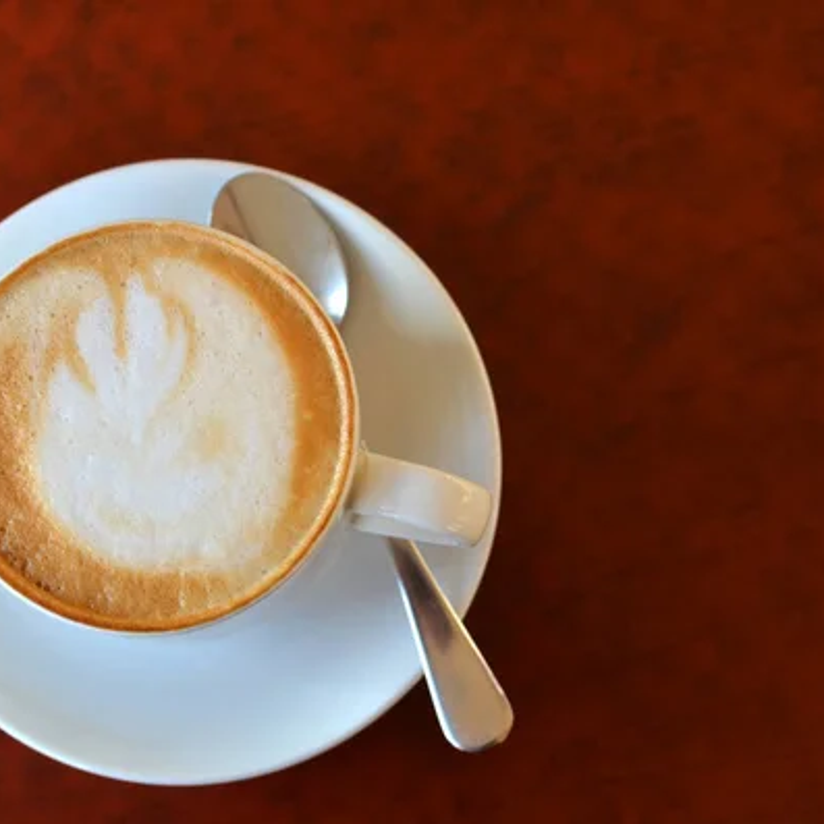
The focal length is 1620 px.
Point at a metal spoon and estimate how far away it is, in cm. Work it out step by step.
Position in the image: (416, 584)
Endpoints: (258, 173), (486, 746)
Span in the image = sqrt((486 - 258)**2 + (746 - 173)**2) = 617 px
True span ~ 14.3 cm
Distance = focal length * true span / span in the image = 1620 * 14.3 / 617 = 37.5 cm
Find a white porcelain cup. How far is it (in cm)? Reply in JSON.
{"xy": [360, 484], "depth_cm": 35.9}
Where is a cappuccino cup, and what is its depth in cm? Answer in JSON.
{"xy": [162, 430], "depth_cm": 36.3}
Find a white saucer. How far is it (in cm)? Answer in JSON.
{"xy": [235, 658], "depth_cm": 38.1}
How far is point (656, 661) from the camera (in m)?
0.401
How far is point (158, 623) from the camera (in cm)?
35.5
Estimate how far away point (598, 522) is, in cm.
41.0
